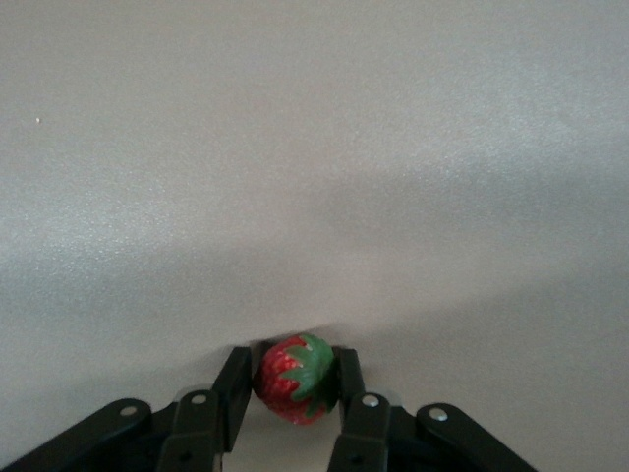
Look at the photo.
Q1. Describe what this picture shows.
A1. A black two-fingered gripper holds a red strawberry with a green top in front of a plain grey surface.

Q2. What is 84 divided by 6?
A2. 14

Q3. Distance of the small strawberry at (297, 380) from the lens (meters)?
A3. ~0.136 metres

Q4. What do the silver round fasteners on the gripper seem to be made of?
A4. Metal

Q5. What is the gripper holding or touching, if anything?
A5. A strawberry

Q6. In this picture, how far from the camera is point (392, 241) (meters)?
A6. ~0.155 metres

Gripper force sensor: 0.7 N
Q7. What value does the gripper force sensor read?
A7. 0.7 N

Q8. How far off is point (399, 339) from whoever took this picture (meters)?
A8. ~0.157 metres

